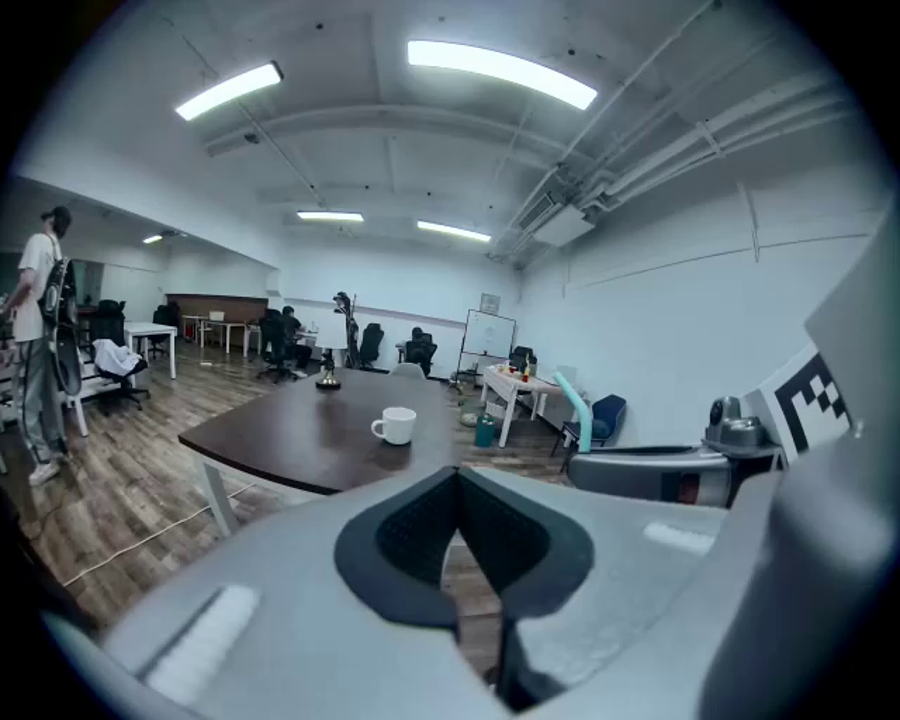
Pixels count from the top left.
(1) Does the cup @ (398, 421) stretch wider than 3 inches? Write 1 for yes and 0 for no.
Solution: 1
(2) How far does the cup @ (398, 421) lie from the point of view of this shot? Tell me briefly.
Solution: Its depth is about 22.5 inches.
